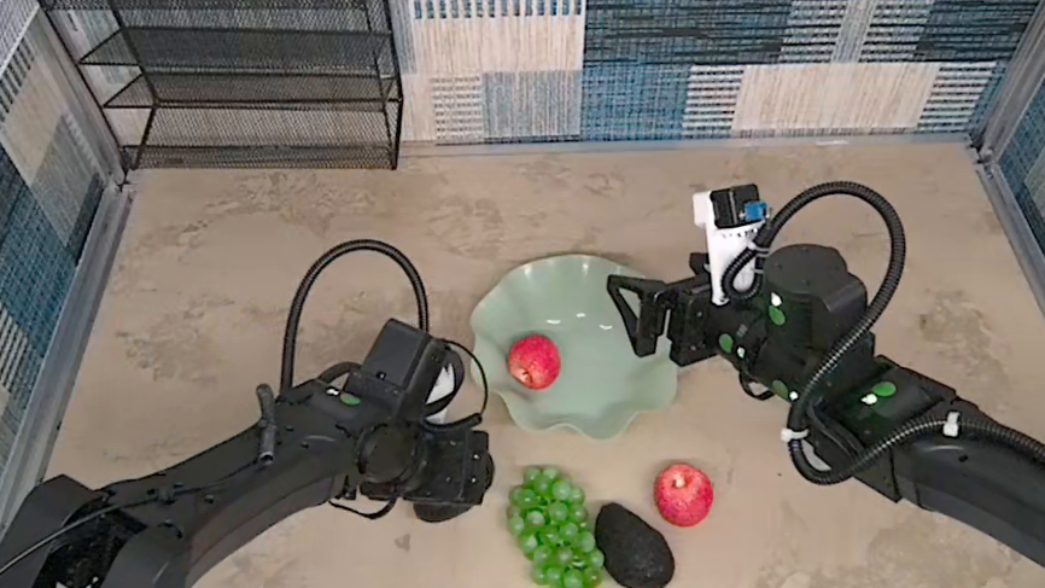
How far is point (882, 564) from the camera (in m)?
0.879
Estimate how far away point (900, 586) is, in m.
0.864
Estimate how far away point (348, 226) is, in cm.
116.3
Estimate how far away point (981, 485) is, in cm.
54.8
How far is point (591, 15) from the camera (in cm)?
112.1
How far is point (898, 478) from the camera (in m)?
0.600
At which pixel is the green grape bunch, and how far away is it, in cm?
(550, 522), 86.8 cm
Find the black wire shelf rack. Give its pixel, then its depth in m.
(211, 31), 1.125 m
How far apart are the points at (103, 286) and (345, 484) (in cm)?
60.7
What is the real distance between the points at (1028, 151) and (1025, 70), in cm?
10.6
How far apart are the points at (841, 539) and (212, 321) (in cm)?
72.1
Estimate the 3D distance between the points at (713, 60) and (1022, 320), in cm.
47.7
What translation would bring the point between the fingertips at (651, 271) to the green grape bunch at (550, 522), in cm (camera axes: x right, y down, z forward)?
-9.0, 23.9, 3.8
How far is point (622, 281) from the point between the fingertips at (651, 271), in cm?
6.1
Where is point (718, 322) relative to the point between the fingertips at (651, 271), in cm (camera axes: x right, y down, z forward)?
4.0, 3.8, -10.0
